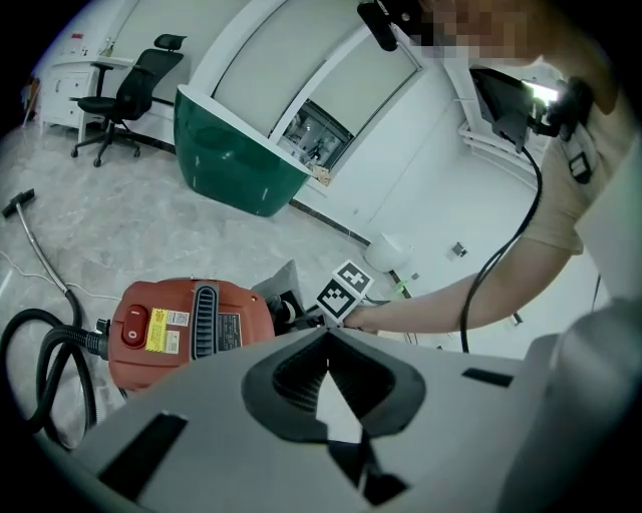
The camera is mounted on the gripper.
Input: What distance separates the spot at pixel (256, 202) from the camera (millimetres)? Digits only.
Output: 1115
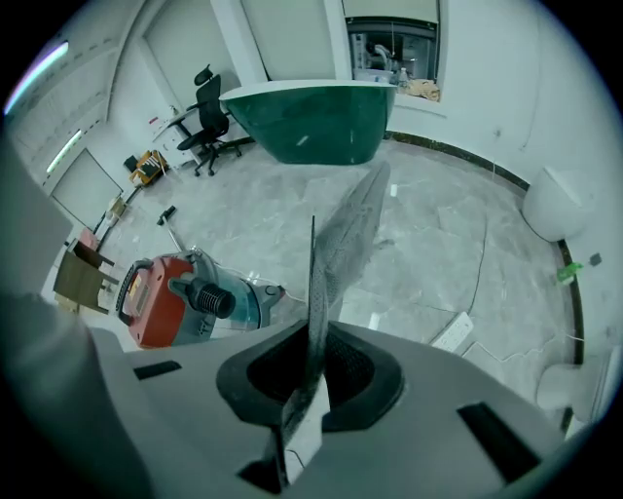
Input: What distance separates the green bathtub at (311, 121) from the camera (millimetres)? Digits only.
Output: 708
